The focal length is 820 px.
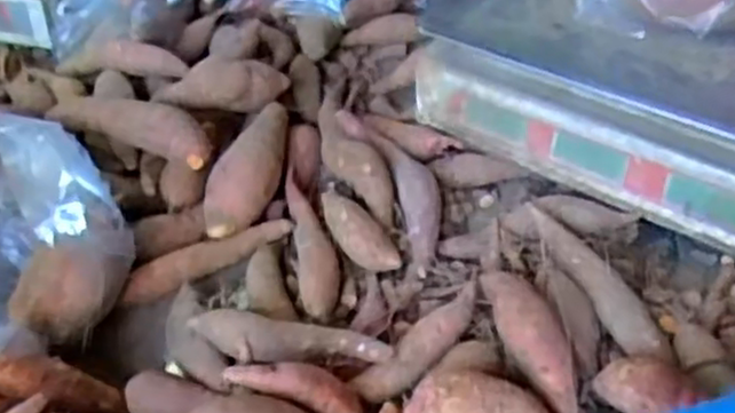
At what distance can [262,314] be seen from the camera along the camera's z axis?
1.841 feet

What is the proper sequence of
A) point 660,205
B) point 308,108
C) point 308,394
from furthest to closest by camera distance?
1. point 308,108
2. point 660,205
3. point 308,394

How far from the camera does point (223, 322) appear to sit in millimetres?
536

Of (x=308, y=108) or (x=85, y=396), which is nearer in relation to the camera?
(x=85, y=396)

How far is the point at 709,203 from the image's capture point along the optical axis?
55.7cm

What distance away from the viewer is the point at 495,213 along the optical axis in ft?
2.12

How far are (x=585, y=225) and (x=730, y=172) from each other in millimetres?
102

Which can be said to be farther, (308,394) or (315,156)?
(315,156)

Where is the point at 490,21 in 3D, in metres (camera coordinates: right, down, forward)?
(0.099, -0.149, 0.663)

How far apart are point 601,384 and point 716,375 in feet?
0.22

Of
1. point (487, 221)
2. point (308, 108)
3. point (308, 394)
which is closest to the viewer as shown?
point (308, 394)

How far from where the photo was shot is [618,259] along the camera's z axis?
590 millimetres

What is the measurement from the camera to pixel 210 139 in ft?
2.11

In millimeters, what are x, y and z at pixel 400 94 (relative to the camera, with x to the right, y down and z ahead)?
(30, -102, 749)

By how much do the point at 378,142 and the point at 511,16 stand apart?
0.484 ft

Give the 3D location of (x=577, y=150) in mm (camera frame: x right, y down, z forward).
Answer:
(154, -41, 605)

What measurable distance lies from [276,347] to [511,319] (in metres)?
0.15

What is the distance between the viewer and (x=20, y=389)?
49.7 cm

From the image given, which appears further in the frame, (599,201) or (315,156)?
(315,156)

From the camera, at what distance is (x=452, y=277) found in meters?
0.60

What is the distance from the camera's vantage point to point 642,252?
23.53 inches

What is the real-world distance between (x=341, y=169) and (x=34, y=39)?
419mm

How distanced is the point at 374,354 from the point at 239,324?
0.295 ft
